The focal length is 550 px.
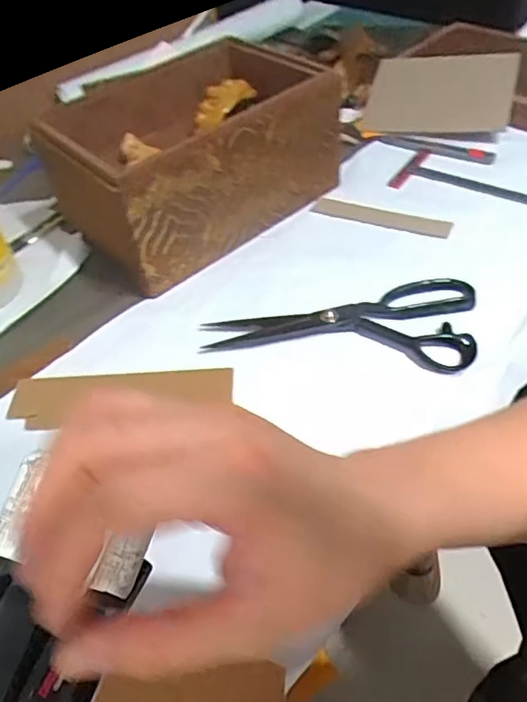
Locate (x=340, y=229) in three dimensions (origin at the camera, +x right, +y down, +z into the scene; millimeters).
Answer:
(84, -133, 608)

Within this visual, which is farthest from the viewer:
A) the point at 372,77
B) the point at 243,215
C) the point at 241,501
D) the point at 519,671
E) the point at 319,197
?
the point at 372,77

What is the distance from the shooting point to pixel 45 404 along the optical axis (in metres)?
0.468

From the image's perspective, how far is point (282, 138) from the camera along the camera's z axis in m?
0.553

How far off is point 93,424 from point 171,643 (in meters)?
0.072

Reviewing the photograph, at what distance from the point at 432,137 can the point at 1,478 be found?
597mm

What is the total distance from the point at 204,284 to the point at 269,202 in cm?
11.3

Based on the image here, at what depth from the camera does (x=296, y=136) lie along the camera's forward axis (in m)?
0.564

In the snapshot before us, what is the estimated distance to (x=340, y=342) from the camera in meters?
0.505

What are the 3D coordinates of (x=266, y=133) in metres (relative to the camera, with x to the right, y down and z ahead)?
(0.003, -0.212, 0.539)

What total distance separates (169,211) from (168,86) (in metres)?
0.209

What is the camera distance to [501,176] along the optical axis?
645 millimetres

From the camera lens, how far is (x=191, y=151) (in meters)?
0.482

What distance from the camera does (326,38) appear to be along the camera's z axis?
0.928 meters

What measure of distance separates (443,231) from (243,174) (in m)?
0.216

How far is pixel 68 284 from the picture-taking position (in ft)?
1.941

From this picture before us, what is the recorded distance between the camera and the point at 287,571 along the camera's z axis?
17.6 centimetres

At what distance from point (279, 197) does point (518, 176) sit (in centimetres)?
28.7

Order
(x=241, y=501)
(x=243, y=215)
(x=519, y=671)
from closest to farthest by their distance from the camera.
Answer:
(x=241, y=501) < (x=519, y=671) < (x=243, y=215)

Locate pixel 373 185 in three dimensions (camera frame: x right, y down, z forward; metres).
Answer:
(0.130, -0.194, 0.651)

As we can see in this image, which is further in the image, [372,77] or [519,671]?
[372,77]

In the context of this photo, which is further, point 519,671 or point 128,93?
point 128,93
